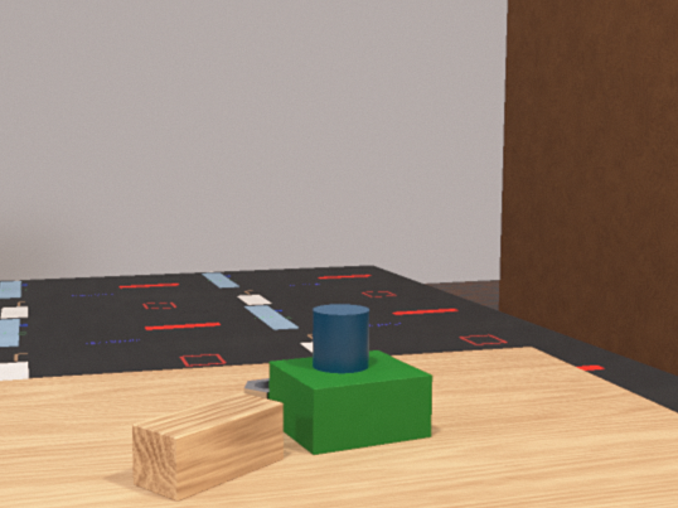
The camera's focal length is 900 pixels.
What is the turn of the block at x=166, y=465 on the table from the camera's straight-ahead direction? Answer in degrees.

39 degrees

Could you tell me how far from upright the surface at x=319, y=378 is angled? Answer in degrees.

90 degrees

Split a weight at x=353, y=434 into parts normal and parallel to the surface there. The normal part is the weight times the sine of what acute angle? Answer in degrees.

0 degrees

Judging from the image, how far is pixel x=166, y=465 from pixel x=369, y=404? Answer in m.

0.133 metres

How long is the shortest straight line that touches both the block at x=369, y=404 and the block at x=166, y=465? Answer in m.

0.019 metres

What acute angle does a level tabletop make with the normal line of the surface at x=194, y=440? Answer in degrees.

1 degree

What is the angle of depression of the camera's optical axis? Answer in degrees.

7 degrees

